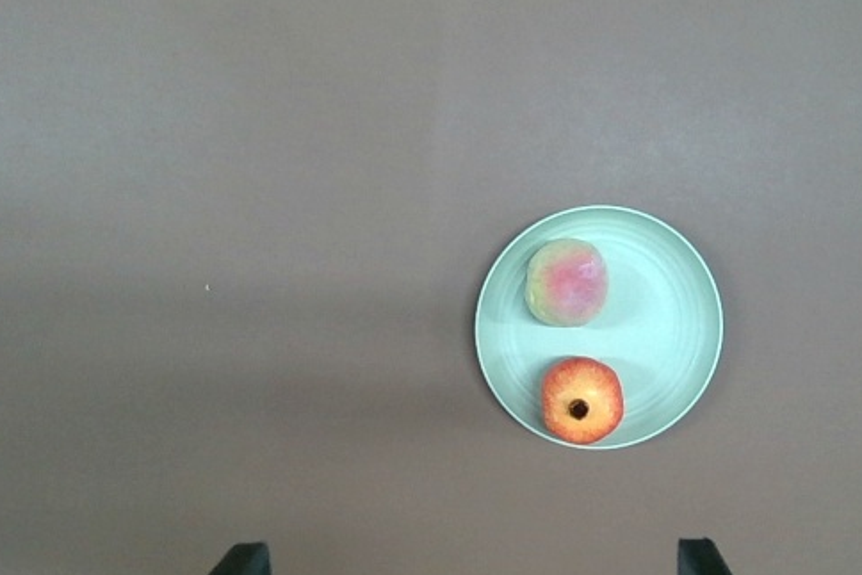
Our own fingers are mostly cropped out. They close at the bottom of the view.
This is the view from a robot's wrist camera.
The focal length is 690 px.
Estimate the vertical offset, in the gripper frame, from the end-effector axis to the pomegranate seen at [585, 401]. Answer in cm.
It's 7.7 centimetres down in the gripper's frame.
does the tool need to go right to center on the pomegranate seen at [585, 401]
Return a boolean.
True
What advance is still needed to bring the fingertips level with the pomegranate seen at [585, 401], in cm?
42.8 centimetres ahead.
